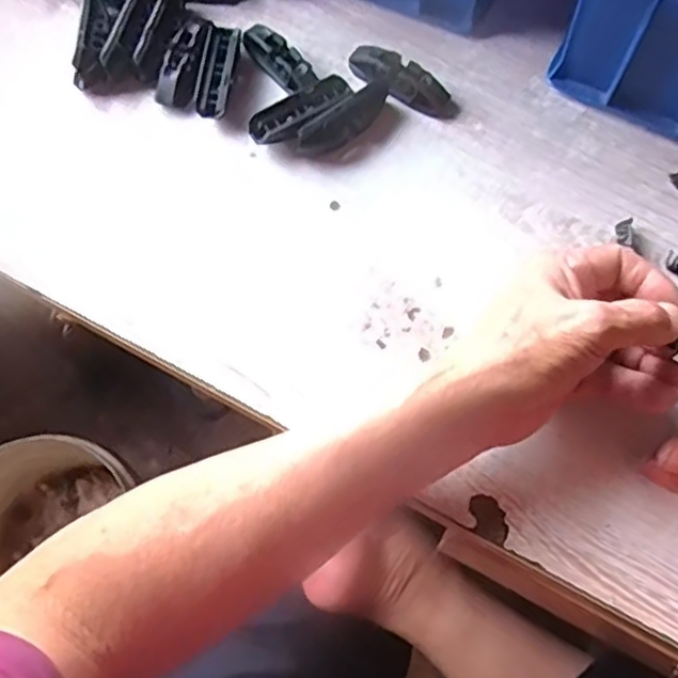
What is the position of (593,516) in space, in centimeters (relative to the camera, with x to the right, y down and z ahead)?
(13.7, 9.6, 37.6)

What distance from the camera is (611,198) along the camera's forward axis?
17.30 inches

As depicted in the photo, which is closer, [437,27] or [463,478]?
[463,478]

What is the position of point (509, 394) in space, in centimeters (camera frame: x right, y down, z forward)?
(7.9, 2.6, 32.1)

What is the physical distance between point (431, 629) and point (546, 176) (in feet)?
1.122

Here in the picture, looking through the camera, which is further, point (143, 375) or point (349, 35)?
point (143, 375)

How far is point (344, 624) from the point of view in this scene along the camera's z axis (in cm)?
52.3

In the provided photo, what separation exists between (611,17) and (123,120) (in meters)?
0.313

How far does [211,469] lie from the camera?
1.113ft

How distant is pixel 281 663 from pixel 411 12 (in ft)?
1.533

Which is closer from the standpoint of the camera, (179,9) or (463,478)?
(463,478)

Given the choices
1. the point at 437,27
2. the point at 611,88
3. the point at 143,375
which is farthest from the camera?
the point at 143,375

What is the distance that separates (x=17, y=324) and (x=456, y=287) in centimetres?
101.1

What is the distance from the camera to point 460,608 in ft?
1.777

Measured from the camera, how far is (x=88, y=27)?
470 millimetres

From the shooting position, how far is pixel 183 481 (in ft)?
1.107

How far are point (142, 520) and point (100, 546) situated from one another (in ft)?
0.069

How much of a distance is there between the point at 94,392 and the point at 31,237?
2.336ft

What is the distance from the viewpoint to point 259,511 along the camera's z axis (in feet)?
1.075

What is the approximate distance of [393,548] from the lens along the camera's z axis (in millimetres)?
536

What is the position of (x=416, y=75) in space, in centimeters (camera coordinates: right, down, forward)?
(5.1, -17.2, 45.6)

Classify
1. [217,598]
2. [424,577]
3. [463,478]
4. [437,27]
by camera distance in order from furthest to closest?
[424,577] → [437,27] → [463,478] → [217,598]

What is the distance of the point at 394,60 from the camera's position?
459 mm
